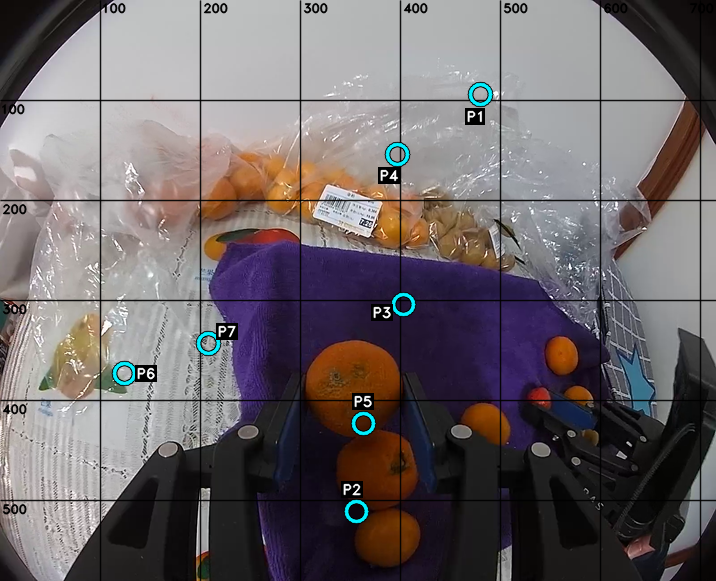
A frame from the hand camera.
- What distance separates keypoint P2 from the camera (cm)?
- 11.9cm
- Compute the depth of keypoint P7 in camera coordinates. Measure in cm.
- 15.9cm
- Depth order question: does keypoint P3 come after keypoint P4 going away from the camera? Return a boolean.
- False
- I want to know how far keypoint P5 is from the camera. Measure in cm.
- 10.2cm
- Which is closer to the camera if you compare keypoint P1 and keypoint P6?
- Keypoint P6
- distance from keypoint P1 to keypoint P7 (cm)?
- 37.2cm
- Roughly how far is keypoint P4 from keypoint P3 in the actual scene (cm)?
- 16.4cm
